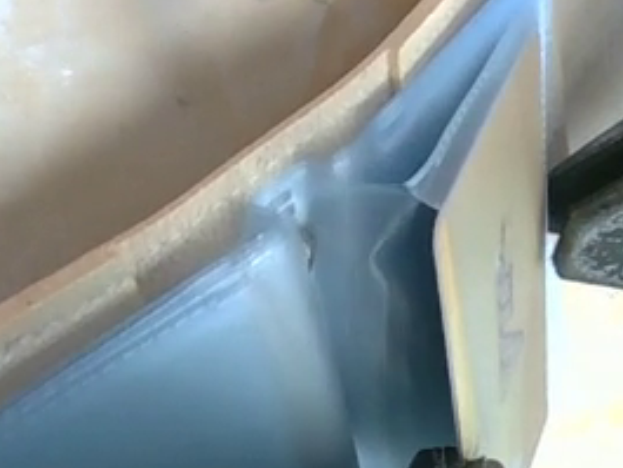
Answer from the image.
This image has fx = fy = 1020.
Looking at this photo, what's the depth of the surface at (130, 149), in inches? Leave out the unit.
4.8
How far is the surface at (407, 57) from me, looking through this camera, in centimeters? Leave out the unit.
14.4
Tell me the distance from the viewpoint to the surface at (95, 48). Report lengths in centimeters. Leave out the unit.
11.7
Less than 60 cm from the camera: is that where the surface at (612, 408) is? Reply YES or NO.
YES
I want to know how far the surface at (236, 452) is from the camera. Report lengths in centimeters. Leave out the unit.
13.0
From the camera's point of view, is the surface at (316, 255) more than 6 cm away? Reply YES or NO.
YES
